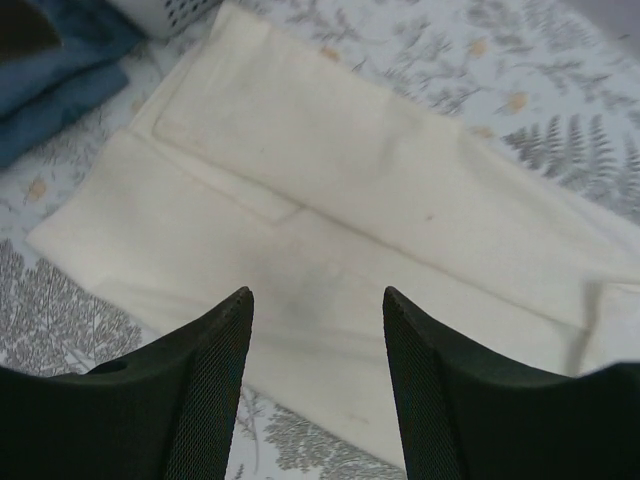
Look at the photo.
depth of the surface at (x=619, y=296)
Approximately 0.312 metres
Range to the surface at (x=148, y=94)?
Approximately 0.314 metres
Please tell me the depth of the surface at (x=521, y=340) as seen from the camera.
Approximately 0.302 metres
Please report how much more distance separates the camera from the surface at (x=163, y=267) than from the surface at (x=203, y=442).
Approximately 0.207 metres
